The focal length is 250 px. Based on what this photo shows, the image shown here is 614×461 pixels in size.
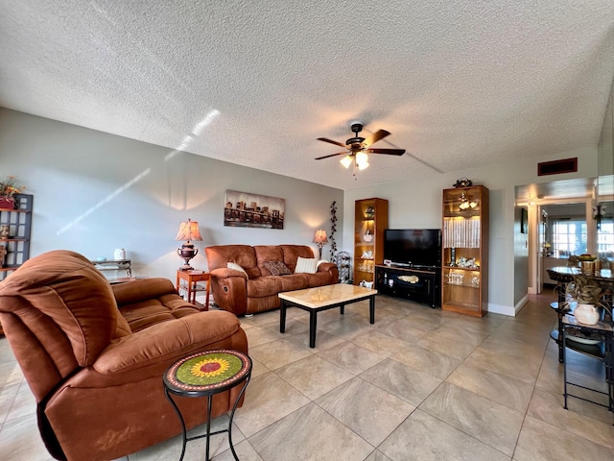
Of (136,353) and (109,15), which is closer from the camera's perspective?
(136,353)

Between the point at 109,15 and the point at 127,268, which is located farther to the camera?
the point at 127,268

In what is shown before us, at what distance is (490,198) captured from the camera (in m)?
4.28

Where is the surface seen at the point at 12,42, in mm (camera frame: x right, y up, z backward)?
(-2119, 1351, -1814)

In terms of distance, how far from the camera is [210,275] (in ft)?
12.0

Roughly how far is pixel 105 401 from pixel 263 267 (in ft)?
11.2

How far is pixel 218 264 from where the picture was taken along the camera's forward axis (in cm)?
405

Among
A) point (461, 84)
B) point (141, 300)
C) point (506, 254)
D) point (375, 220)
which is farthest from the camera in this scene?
point (375, 220)

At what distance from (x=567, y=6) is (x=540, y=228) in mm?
5915

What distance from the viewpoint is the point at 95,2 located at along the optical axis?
4.87ft

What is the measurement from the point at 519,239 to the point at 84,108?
21.3 feet

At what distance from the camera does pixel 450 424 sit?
5.23 feet

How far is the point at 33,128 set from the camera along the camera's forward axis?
2.96 meters

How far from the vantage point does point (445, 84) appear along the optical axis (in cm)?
213

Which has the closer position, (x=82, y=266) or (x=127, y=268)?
(x=82, y=266)

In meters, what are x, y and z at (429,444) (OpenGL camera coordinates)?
(0.70, -1.22, -1.44)

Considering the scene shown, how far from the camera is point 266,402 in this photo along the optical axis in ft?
5.76

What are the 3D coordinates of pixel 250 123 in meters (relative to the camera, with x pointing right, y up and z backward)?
(-0.66, 1.26, -2.97)

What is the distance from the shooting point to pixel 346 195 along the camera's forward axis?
670cm

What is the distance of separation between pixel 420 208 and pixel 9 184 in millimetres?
6158

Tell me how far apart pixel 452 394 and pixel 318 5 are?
110 inches

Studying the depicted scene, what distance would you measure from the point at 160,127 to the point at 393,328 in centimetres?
391

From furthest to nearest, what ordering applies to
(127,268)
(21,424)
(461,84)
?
(127,268) → (461,84) → (21,424)
